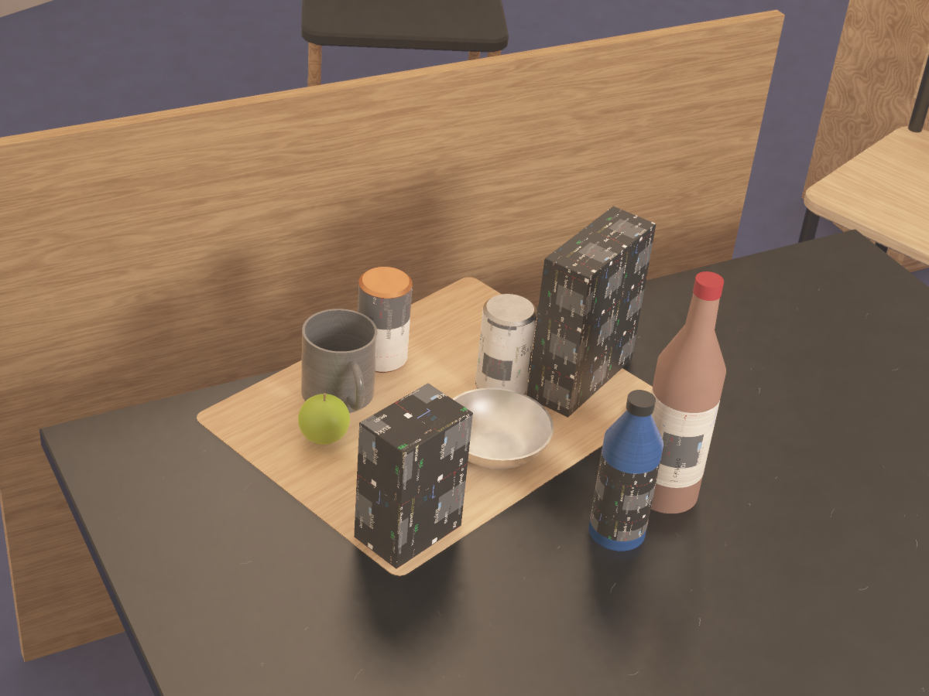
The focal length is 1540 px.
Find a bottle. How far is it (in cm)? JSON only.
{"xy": [688, 399], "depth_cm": 166.8}
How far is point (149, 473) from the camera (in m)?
1.755
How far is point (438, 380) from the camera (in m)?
1.934
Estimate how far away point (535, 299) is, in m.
2.462
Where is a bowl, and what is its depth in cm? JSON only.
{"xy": [505, 428], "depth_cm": 185.8}
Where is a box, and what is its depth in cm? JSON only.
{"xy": [411, 474], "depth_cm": 159.1}
